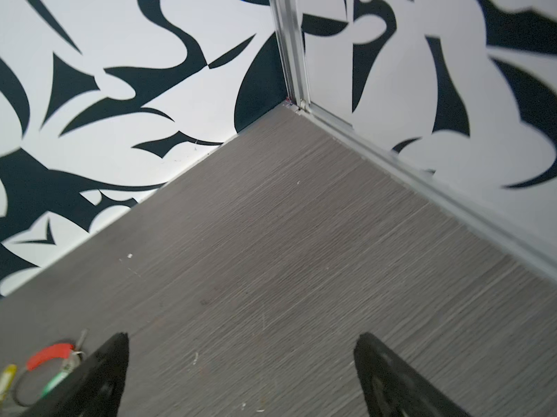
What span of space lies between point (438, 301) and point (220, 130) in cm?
44.4

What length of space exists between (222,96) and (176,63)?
0.331 feet

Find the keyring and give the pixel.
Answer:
[49, 355]

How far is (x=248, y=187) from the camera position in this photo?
397 mm

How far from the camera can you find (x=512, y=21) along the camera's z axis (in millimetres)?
229

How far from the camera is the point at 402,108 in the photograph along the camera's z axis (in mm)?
360

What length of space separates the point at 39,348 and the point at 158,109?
0.418 meters

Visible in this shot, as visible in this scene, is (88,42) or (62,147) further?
(62,147)

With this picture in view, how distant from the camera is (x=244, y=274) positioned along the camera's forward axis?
0.312 metres

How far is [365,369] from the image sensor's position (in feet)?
0.295

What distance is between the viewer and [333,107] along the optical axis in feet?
1.595

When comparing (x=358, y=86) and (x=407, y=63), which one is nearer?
(x=407, y=63)

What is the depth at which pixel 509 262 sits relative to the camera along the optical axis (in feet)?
0.866

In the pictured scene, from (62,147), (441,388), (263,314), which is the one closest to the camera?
(441,388)

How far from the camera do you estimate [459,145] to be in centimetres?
32.6

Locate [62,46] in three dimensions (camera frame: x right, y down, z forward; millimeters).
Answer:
(-305, -217, 291)

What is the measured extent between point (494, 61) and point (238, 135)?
0.368 m

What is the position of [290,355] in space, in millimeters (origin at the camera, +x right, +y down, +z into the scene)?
(10, 146, 250)
